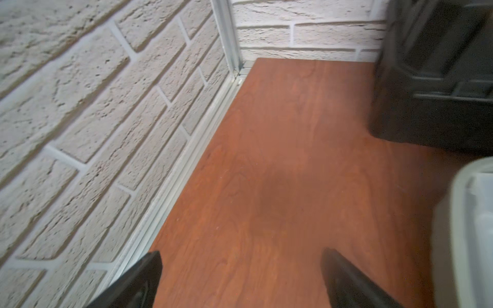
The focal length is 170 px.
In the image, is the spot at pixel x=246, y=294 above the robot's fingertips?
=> no
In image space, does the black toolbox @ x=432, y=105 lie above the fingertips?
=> yes
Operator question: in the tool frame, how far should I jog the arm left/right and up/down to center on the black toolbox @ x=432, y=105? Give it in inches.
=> 8.2 inches to the right, 2.0 inches up
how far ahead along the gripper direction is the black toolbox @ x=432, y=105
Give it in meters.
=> 0.132 meters
